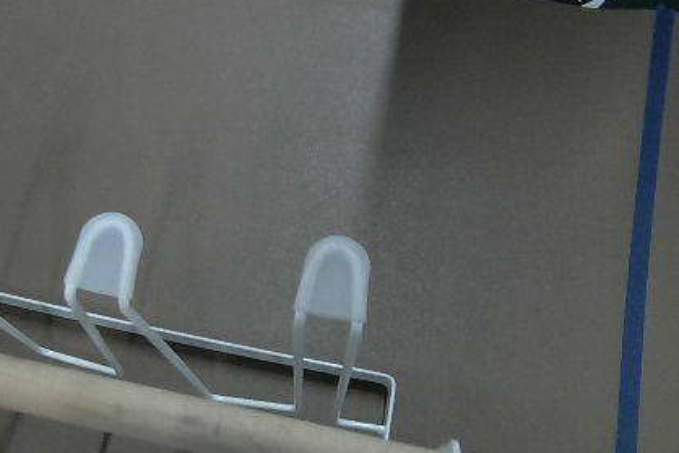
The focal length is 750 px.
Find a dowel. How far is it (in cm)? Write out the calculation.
Pixel: (142, 409)
Edges: (79, 426), (91, 373)
Size in pixels = sqrt((91 - 79)^2 + (426 - 373)^2) = 54 px
True size: about 1.3 cm
Distance = focal length * true size / size in pixels = 750 * 1.3 / 54 = 18.1 cm
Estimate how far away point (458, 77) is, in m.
0.43
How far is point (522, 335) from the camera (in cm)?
37.6
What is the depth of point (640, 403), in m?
0.36
